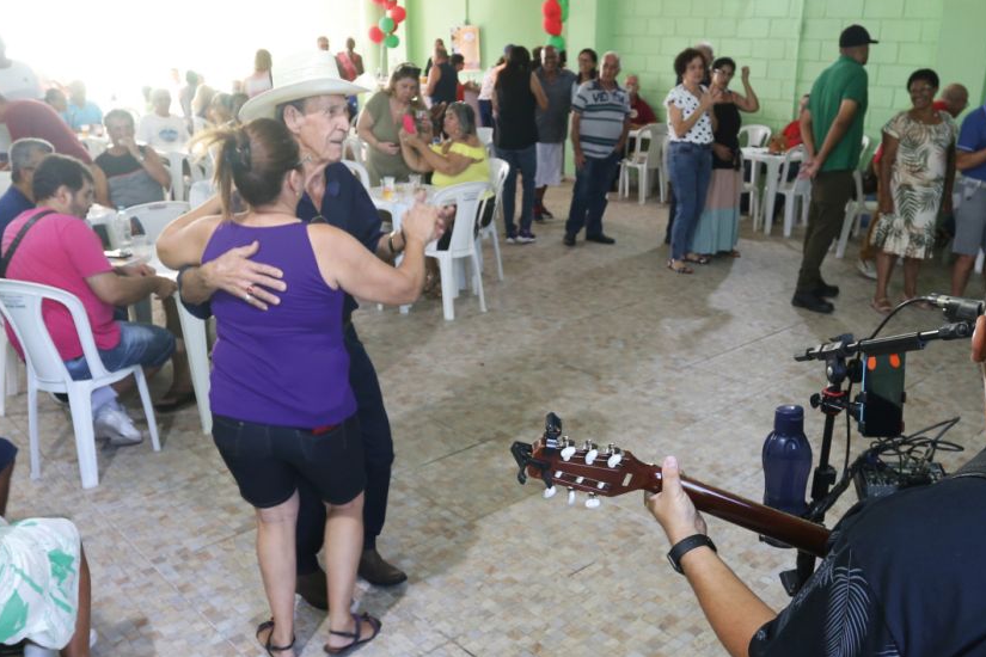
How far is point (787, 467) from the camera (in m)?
2.00
